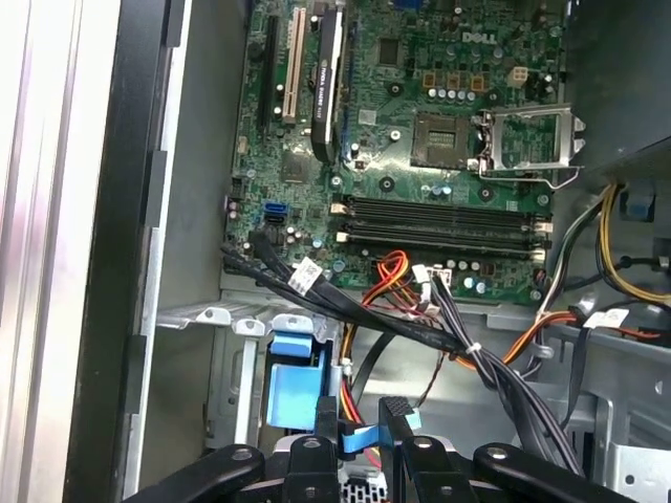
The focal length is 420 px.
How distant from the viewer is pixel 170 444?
250mm

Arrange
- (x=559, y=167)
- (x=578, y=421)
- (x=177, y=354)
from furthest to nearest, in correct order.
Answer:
(x=578, y=421), (x=559, y=167), (x=177, y=354)

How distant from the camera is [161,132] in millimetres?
172

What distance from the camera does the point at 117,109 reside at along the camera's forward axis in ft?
0.544

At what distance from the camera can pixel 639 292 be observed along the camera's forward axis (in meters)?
0.273

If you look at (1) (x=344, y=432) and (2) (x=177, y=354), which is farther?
(2) (x=177, y=354)

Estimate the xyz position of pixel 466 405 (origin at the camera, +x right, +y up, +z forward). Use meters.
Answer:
(0.105, -0.118, 0.327)

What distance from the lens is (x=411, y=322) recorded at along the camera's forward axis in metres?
0.266

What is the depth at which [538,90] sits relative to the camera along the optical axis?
31.4cm

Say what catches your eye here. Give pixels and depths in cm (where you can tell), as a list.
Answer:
- thin blue disk wire [367, 441]
- blue carrier [295, 383]: 17.6 cm

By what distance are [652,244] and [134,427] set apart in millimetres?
368

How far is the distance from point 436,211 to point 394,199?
33mm

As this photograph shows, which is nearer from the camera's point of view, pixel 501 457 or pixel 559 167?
pixel 501 457

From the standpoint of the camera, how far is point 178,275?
0.738 ft

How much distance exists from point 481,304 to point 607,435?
119 mm

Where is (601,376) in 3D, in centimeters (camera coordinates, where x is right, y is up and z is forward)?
(15.0, -6.8, 23.1)

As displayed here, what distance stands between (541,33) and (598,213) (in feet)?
0.480

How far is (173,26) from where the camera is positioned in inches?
6.74
